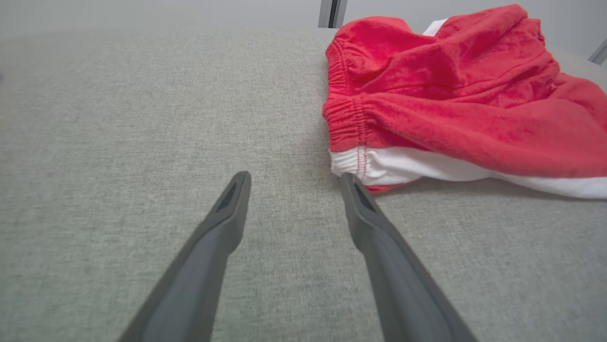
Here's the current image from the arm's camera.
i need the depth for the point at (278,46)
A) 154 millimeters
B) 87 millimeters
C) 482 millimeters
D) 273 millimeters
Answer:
D
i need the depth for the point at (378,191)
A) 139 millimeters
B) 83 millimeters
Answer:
A
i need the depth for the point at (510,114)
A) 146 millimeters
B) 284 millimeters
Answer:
A
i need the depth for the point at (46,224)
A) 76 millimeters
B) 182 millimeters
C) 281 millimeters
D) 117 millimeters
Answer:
D
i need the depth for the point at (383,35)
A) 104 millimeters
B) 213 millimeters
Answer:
B
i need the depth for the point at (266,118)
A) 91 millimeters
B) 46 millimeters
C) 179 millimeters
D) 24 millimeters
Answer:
C
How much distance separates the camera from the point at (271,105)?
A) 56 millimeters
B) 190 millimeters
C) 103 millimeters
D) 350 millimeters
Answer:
B
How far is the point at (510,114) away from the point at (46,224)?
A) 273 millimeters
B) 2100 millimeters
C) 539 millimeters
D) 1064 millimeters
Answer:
A
